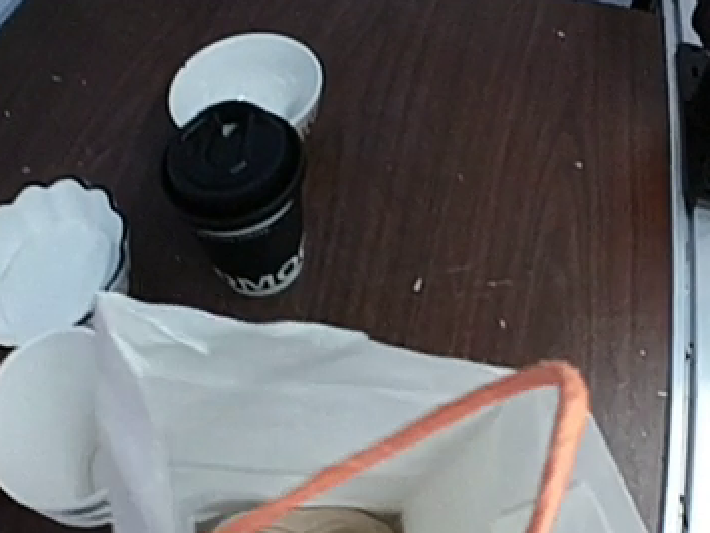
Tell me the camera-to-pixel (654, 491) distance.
The camera is 38.3 cm from pixel (654, 491).
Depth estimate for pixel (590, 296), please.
The camera is 45.7 cm from pixel (590, 296).
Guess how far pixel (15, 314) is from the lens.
Depth: 46.6 cm.
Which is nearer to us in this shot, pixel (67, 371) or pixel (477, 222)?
Pixel (67, 371), I think.
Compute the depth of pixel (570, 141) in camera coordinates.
The depth is 53.0 cm.
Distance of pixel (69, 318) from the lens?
Close to 46.2 cm.
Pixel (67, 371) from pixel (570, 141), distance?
Roughly 41.4 cm in a straight line.
